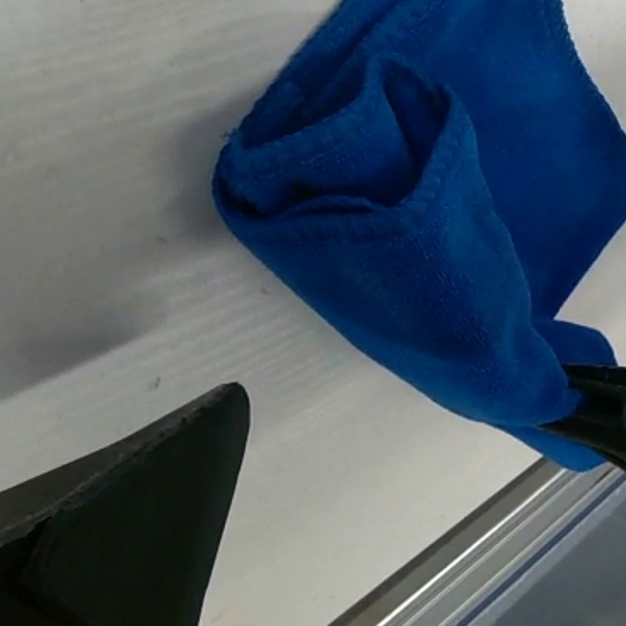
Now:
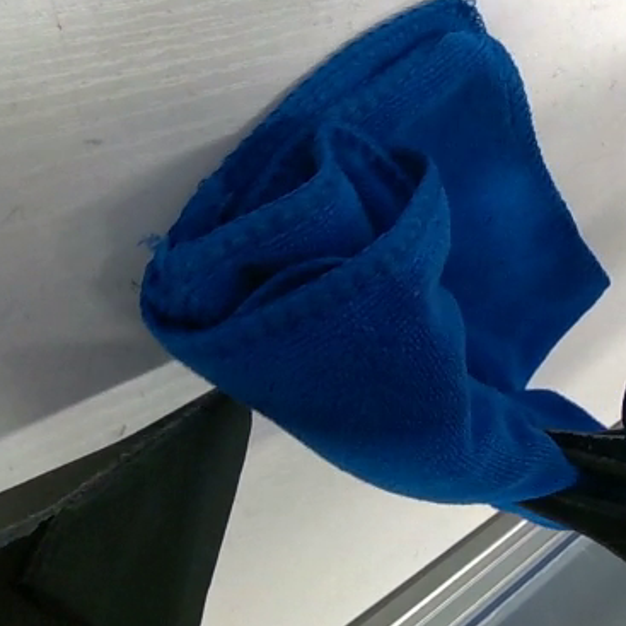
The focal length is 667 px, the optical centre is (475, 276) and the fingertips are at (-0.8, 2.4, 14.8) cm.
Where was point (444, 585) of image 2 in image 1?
[473, 547]
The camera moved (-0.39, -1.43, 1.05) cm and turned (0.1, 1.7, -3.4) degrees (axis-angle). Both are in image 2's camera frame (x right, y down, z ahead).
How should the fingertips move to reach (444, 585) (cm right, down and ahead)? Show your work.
In image 1: (473, 547)
Lens distortion: small
Without the rotation = (473, 547) rotated by (-0.1, -1.7, 3.4) degrees = (437, 547)
Disparity in y = 547 - 585 = -38 px
Pixels from centre = 547 - 276 = 271 px
Depth = (focal length * move down - pixels from centre * move ahead) / disparity = (667 * (-1.43) - 271 * 1.05) / (-38) = (-953.81 - 284.55) / (-38) = -1238.36 / (-38) = 32.6 cm
Right of the camera = (x - centre x) * depth / focal length = (444 - 475) * 32.6 / 667 = -1.5 cm
Down from the camera = (y - centre y) * depth / focal length = (585 - 276) * 32.6 / 667 = 15.1 cm
Offset = (right, down, depth) - fingertips = (-1.5, 15.1, 32.6) - (-0.8, 2.4, 14.8) = (-0.7, 12.7, 17.8) cm
Between the fingers? no
